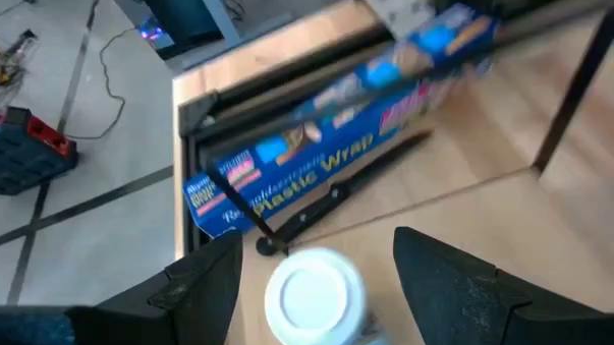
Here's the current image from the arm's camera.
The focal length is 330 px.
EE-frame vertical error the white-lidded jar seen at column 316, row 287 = down by 3.5 cm
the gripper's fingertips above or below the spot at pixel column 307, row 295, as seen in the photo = above
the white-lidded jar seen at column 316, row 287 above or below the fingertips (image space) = below
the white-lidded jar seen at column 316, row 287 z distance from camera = 14.2 cm
